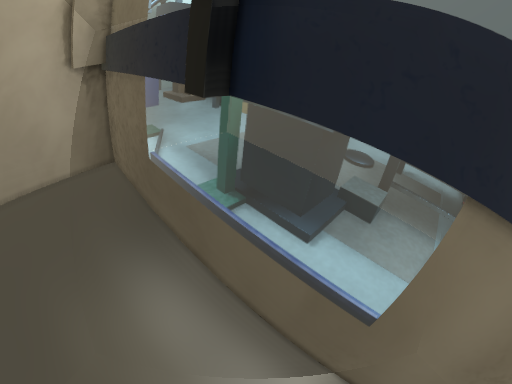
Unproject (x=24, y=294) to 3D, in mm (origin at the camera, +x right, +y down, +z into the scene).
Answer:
(-1019, 451, 617)

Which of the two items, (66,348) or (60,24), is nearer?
(66,348)

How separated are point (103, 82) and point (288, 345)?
1859 mm

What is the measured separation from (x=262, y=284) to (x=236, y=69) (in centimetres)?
62.1

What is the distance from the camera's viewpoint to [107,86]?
1.307m

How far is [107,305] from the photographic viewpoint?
727 mm

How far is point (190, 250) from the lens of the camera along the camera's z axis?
1.050 m

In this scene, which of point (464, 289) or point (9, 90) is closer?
point (464, 289)

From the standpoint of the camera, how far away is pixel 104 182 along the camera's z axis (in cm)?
140.7

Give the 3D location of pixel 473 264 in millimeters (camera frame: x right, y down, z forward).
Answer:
(371, 124, 271)

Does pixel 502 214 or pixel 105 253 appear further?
pixel 105 253

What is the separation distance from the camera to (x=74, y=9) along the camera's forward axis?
791 millimetres

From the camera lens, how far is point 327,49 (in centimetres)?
31.9

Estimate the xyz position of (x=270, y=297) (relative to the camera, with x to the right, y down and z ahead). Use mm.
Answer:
(47, 343, 720)

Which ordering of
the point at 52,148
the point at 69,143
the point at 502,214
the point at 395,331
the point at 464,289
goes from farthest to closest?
1. the point at 69,143
2. the point at 52,148
3. the point at 395,331
4. the point at 464,289
5. the point at 502,214

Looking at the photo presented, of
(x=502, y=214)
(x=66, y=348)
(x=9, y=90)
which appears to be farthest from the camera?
(x=9, y=90)

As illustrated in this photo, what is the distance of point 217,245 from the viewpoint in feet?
2.760

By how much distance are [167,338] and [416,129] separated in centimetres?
90.0

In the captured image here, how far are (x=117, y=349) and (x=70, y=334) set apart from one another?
0.210 m

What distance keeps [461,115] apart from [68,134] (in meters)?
1.925

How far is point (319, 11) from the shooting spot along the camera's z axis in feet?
0.975

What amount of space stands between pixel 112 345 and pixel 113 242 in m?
0.531

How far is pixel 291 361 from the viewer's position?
26.21 inches
